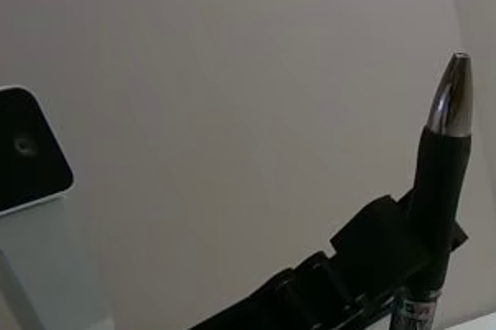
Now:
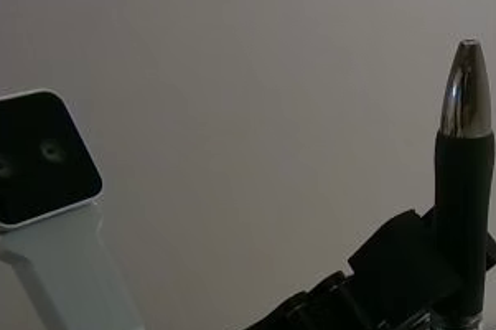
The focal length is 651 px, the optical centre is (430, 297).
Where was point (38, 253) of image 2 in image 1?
[11, 243]
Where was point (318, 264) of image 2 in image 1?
[268, 266]
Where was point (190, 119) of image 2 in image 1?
[136, 120]
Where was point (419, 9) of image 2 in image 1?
[367, 16]
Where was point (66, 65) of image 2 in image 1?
[6, 62]
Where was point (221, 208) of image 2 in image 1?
[169, 210]
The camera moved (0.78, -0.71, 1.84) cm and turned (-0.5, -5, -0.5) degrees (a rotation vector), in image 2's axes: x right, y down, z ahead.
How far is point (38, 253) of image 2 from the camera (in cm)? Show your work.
Same point in image 1: (11, 243)
Lens distortion: small
Without the rotation = (11, 243) rotated by (0.5, 5, 0.5) degrees = (87, 237)
Shift in x = 87 - 38 = 49 px
Pixels from centre = 87 - 430 = -343 px
Depth = (focal length * move right - pixels from centre * move ahead) / shift = (651 * 0.78 - (-343) * 1.84) / 49 = (507.78 - (-631.12)) / 49 = 1138.9 / 49 = 23.2 cm
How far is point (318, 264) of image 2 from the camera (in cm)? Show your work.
Same point in image 1: (268, 266)
Lens distortion: small
Without the rotation = (268, 266) rotated by (0.5, 5, 0.5) degrees = (327, 260)
Shift in x = 327 - 318 = 9 px, too small to triangulate
Estimated depth ≈ 79.2 cm
